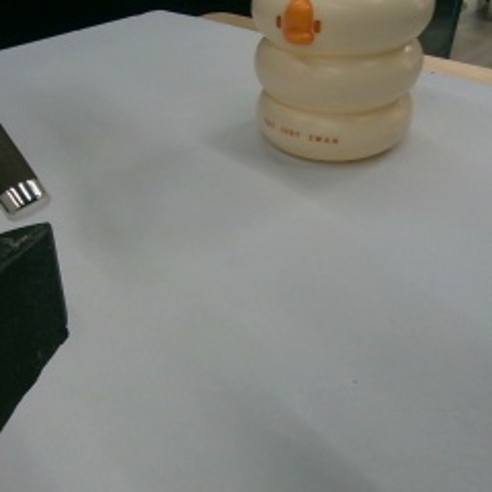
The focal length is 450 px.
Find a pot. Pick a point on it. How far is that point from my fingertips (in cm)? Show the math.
Where the fingertips would meet: at (286, 271), depth ≈ 11.2 cm
Pot: at (337, 78), depth ≈ 24.2 cm
Ahead = object depth - fingertip depth = 24.2 - 11.2 = 13.0 cm
Right of the fingertips ≈ 3.8 cm
Down from the fingertips ≈ -9.7 cm
Total distance = sqrt(ahead^2 + right^2 + down^2) = sqrt(13.0^2 + 3.8^2 + (-9.7)^2) = 16.7 cm
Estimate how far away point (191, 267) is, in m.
0.214
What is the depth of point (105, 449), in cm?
14.8
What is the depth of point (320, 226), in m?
0.235
